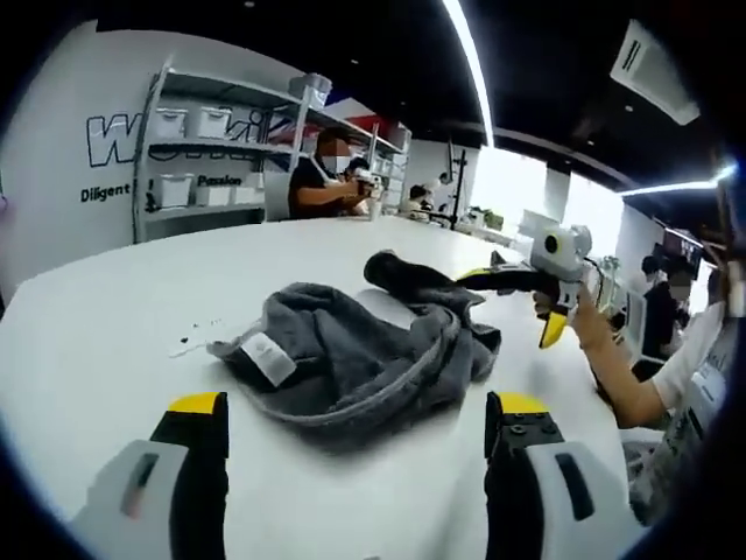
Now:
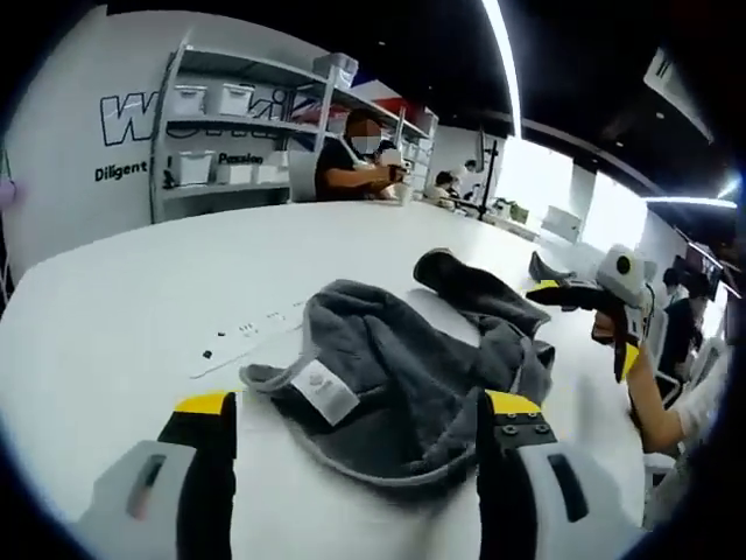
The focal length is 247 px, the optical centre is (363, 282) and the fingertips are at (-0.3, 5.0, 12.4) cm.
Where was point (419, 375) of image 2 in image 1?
[348, 347]
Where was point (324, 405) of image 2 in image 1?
[266, 366]
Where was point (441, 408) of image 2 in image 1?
[361, 369]
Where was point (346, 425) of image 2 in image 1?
[288, 387]
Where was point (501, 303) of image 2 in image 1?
[439, 293]
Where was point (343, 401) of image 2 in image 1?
[282, 365]
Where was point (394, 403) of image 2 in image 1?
[325, 368]
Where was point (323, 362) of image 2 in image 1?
[268, 335]
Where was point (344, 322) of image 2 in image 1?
[295, 314]
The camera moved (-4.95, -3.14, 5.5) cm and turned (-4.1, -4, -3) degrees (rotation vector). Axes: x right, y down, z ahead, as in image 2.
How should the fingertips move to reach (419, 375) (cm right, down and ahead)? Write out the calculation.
In image 1: (348, 347)
Lens distortion: too large to triangulate
Depth ≈ 18.5 cm
Right of the camera ≈ 4.4 cm
Down from the camera ≈ 7.4 cm
From the fingertips = (right, down, depth) - fingertips = (4.4, 7.4, 18.5) - (-0.3, 5.0, 12.4) = (4.7, 2.4, 6.1) cm
Between the fingers? no
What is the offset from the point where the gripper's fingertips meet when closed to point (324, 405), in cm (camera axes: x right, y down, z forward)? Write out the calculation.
In image 1: (266, 366)
Lens distortion: small
With the camera's turn undone = (266, 366) rotated by (4.1, 4, 3) degrees = (284, 340)
Shift in y = 340 - 405 = -65 px
Pixels from centre = 340 - 282 = 58 px
Depth = (focal length × move down - pixels from centre × move ahead) / shift = (247 × (-3.14) - 58 × 5.5) / (-65) = (-775.58 - 319) / (-65) = -1094.58 / (-65) = 16.8 cm
Right of the camera ≈ -3.0 cm
Down from the camera ≈ 9.2 cm
From the fingertips = (right, down, depth) - fingertips = (-3.0, 9.2, 16.8) - (-0.3, 5.0, 12.4) = (-2.7, 4.2, 4.4) cm
Between the fingers? no
